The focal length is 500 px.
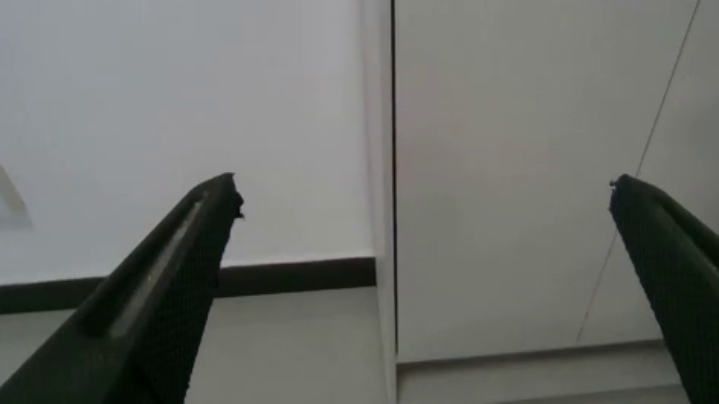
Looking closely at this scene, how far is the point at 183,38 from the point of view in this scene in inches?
28.42

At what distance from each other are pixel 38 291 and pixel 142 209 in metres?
0.285

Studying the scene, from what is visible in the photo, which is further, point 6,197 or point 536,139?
point 6,197

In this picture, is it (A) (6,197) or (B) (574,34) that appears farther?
(A) (6,197)

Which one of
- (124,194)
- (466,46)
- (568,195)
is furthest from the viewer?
(124,194)

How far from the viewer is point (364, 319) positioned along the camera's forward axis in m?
0.954

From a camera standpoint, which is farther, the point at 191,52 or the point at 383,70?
the point at 191,52

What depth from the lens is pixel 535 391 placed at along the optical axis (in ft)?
2.746

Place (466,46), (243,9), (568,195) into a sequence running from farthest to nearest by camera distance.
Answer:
1. (243,9)
2. (568,195)
3. (466,46)

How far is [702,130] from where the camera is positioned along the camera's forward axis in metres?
0.508

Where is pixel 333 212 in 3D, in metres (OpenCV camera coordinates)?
(-0.048, 0.020, 0.912)

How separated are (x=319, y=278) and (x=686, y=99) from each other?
27.48 inches

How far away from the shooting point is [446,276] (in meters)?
0.618

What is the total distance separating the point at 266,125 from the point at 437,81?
41.2 cm

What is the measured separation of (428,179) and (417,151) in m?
0.037

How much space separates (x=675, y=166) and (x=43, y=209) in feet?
3.127

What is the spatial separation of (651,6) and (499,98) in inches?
5.99

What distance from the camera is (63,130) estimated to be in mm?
787

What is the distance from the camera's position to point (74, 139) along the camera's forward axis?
31.36 inches

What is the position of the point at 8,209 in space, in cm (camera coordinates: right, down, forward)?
(-57.5, 1.3, 83.6)

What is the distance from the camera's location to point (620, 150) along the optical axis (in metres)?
0.517

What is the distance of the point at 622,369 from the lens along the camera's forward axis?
0.861m

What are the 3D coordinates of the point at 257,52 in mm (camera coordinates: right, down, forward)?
(-150, -218, 737)
